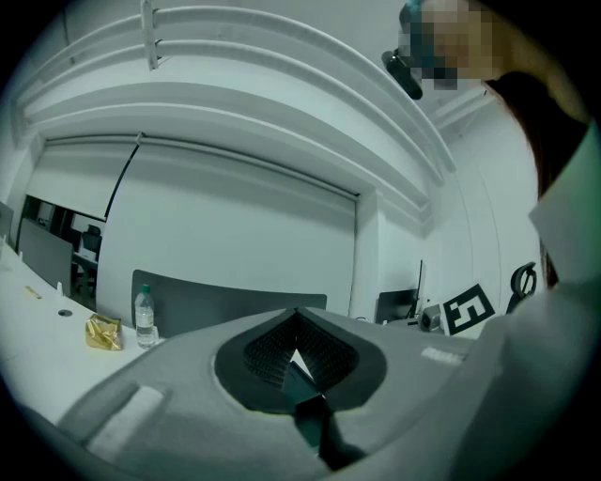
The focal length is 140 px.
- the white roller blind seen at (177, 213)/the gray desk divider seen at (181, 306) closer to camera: the gray desk divider
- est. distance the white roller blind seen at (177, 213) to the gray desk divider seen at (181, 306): 54 centimeters
